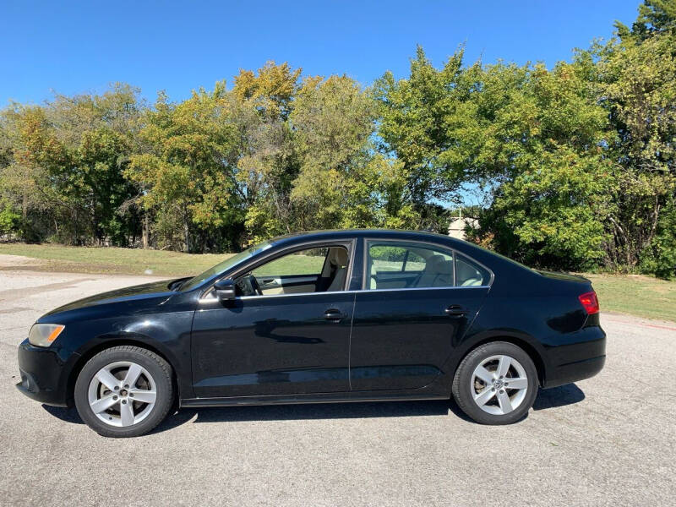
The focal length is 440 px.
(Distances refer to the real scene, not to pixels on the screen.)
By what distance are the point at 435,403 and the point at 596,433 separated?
54.2 inches

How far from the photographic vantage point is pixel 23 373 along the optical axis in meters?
3.71

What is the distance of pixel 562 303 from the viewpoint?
394cm

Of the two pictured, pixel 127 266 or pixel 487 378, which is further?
pixel 127 266

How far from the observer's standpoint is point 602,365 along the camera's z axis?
4.05 m

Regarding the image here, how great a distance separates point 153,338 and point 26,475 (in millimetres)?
1170

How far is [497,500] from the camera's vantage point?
273 centimetres

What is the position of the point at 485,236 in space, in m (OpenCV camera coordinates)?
(8.05, -0.95, 24.00)

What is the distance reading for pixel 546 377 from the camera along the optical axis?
3865mm

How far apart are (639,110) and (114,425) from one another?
21459mm

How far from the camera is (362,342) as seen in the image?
3656 mm

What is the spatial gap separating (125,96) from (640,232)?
37.6 meters

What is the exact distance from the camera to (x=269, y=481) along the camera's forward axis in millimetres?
2949

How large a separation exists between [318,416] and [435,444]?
3.60 feet

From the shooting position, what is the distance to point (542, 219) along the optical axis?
19078 mm

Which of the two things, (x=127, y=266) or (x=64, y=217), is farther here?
(x=64, y=217)

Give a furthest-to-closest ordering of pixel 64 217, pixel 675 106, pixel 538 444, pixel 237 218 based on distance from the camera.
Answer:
pixel 64 217 → pixel 237 218 → pixel 675 106 → pixel 538 444

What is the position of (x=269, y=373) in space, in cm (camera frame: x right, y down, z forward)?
(-56, 99, 360)

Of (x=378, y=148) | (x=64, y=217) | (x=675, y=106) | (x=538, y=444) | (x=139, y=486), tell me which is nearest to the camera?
(x=139, y=486)

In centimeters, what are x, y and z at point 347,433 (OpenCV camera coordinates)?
(8, 150, 365)

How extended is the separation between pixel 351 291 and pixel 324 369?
2.25 feet

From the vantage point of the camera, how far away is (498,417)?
380 cm

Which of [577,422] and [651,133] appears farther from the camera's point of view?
[651,133]
